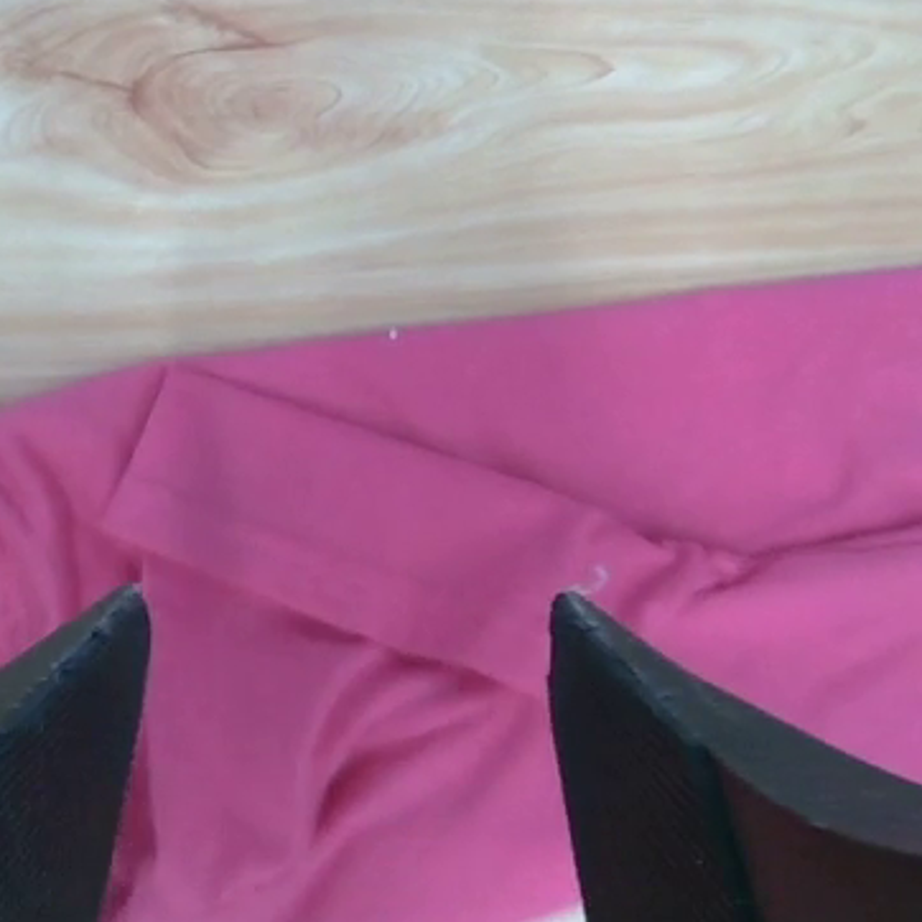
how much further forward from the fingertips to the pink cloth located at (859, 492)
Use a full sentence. Only counting the approach direction, the pink cloth located at (859, 492) is forward of the fingertip plane by 12.4 centimeters.
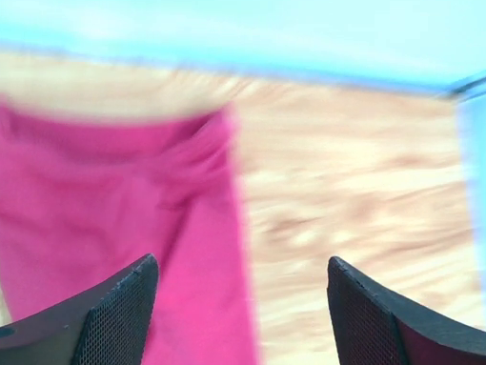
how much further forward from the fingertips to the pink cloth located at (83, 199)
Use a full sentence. Only counting the approach direction, the pink cloth located at (83, 199) is forward of the fingertip plane by 8.9 centimeters.
